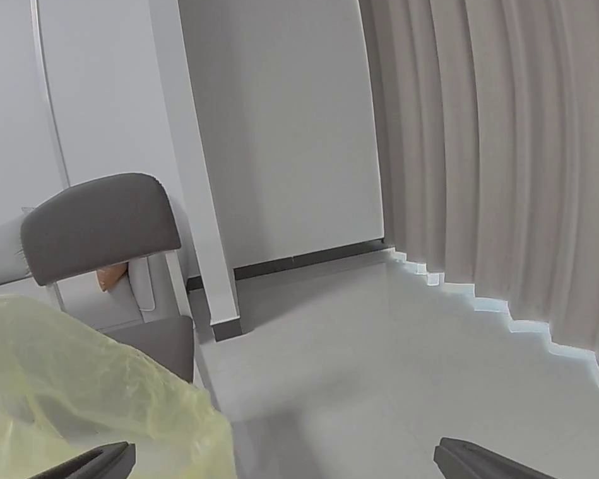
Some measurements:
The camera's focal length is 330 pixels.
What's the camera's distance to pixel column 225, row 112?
roughly 1.93 m
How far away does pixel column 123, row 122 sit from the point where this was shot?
roughly 1.79 m
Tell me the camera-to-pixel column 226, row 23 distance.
roughly 1.81 m
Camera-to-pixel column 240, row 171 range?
roughly 2.03 m
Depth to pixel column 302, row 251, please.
roughly 2.25 m
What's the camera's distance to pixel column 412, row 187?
roughly 1.86 m
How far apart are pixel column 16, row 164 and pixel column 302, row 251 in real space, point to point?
roughly 2.02 m
